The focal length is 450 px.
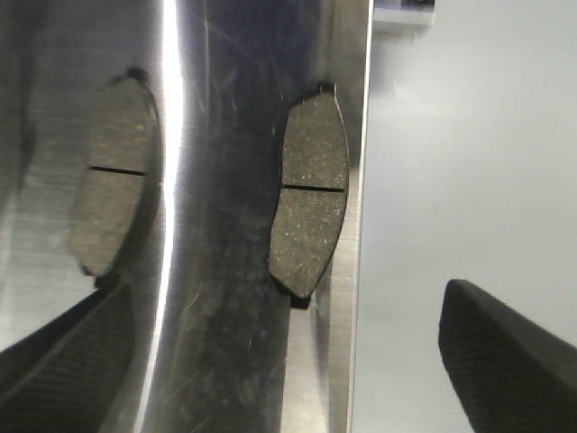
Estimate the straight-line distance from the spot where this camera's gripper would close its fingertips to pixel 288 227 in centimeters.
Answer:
10.3

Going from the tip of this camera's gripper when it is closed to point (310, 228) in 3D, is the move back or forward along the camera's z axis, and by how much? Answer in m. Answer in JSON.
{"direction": "forward", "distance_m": 0.101}

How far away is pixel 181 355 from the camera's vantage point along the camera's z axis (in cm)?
23.3

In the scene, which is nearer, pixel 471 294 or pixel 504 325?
pixel 504 325

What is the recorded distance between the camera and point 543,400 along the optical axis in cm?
7.3

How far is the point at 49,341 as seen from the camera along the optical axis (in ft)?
0.295

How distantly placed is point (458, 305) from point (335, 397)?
0.146 meters

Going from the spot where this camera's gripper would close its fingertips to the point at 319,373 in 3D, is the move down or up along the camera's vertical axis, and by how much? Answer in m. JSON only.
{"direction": "down", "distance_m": 0.058}

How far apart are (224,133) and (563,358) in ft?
0.635

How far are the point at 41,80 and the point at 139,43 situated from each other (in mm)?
58

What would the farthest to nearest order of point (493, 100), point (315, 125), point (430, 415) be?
point (493, 100) → point (430, 415) → point (315, 125)

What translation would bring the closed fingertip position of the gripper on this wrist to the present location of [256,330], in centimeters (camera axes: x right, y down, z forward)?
(-1.6, 3.7, 11.2)

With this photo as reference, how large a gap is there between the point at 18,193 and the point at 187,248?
98mm

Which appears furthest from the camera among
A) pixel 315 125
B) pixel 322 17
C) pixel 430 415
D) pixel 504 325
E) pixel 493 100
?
pixel 493 100

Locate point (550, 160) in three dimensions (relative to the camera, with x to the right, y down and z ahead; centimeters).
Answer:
(53.1, -8.3, 91.0)

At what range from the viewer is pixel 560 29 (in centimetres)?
93.6

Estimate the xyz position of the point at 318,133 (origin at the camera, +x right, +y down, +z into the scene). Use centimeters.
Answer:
(1.6, -3.4, 22.5)

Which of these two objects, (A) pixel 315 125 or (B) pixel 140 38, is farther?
(B) pixel 140 38

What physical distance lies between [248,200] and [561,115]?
0.899 m

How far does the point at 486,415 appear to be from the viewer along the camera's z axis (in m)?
0.093

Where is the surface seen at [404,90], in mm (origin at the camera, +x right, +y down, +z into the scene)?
(251, -237, 962)

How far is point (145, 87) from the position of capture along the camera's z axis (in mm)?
239

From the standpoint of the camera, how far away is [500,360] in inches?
3.44

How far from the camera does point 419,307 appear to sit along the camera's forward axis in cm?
90.8

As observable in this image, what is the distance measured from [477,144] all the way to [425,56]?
9.29 inches

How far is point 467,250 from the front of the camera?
2.986 feet

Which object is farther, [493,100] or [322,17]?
[493,100]
